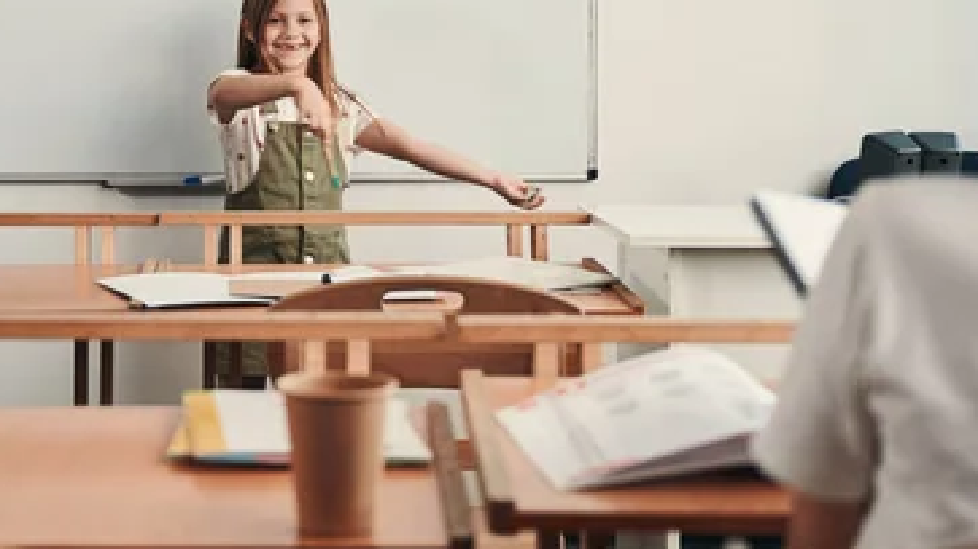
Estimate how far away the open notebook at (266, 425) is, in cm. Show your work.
Endpoints: (170, 438), (424, 438)
Actual size ~ 22.3 cm
Size in pixels = 424 - 170 = 254 px
Focal length ~ 1590 px
Depth = focal length * actual size / size in pixels = 1590 * 22.3 / 254 = 139.6 cm
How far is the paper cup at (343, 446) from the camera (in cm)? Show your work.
Endpoints: (336, 372), (336, 542)
Actual size ~ 12.1 cm
Size in pixels = 542 - 372 = 170 px
Depth = focal length * actual size / size in pixels = 1590 * 12.1 / 170 = 113.2 cm
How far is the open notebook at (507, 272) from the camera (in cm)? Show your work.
Endpoints: (406, 268), (601, 287)
Actual size ~ 33.9 cm
Size in pixels = sqrt((601 - 406)**2 + (287 - 268)**2) = 196 px
Depth = focal length * actual size / size in pixels = 1590 * 33.9 / 196 = 275.0 cm
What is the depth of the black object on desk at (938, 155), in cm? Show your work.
Endpoints: (911, 139), (959, 139)
Actual size ~ 8.1 cm
Size in pixels = 959 - 911 = 48 px
Depth = focal length * actual size / size in pixels = 1590 * 8.1 / 48 = 268.3 cm
